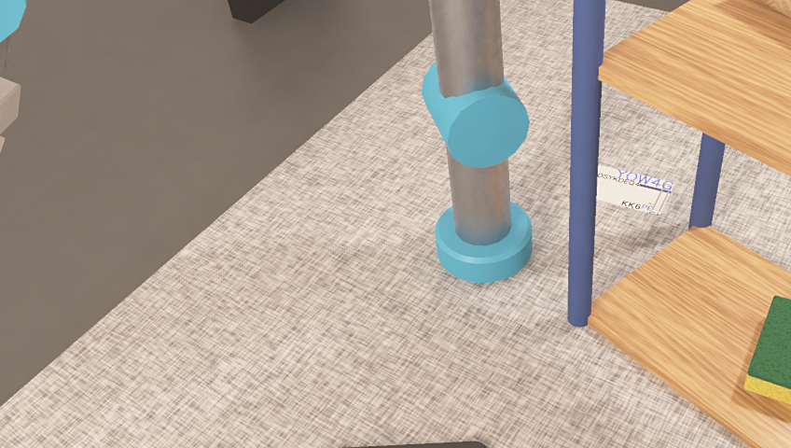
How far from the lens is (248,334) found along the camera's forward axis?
2.723 feet

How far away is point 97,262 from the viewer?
188.0cm

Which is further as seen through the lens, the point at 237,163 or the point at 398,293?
the point at 237,163

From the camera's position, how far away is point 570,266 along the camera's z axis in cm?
74.0

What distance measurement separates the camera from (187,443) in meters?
0.75

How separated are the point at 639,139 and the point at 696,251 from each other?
19.1cm

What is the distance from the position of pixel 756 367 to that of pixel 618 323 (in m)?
0.12

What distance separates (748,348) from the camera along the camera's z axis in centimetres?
73.4

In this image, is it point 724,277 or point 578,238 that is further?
point 724,277

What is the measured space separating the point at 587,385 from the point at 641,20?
60.3 cm

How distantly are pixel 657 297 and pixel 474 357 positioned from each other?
0.581ft

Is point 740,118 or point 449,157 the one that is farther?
point 449,157

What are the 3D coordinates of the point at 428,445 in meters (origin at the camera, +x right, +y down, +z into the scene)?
(0.027, 0.182, 0.706)

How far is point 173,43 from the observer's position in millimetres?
2541

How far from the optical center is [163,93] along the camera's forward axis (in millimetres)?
2347

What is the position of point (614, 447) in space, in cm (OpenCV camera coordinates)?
(17.7, 18.0, 69.3)

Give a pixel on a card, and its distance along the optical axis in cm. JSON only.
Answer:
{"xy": [632, 190], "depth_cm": 90.8}

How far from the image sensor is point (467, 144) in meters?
0.72
